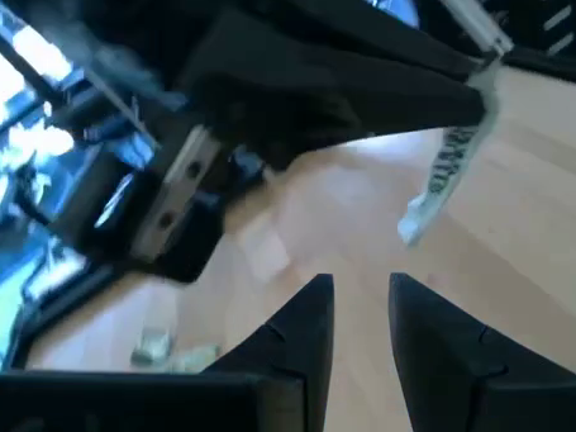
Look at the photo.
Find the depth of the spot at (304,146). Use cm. 16.0
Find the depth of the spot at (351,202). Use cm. 45.1
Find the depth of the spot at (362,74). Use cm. 12.3
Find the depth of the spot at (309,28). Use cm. 13.1
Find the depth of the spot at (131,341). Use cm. 48.5
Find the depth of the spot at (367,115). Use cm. 13.0
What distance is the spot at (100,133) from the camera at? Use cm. 101.9
